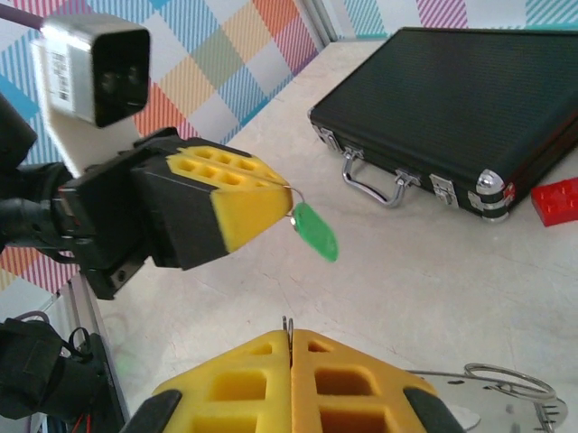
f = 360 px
Which is farther away in this picture, point <172, 155> or point <414, 20>? Answer in a sentence.
Answer:
Point <414, 20> is more distant.
Distance from camera: which is greater, point <530, 188> or point <336, 138>? Answer in a sentence.
Answer:
Point <336, 138> is more distant.
So how far away from us is point <247, 18> in this picture? No need to be exact. Tell me briefly.
Answer:
Somewhere near 29 inches.
Tell me how far into the scene point <453, 362> sits, measured from the camera. No need to be exact. Tell me briefly.
Answer:
Around 11 inches.
Determine the distance from point <247, 18> to point <336, 138>. No need to be exact. Answer in a sentence.
Answer:
I'd say 16 inches.
Estimate depth: point <79, 168>. No need to be exact. Tell me briefly.
Answer:
Maybe 7 inches.
Point <453, 362> and point <414, 20>: distance? No need to be exact. Answer in a sentence.
Answer:
My estimate is 24 inches.
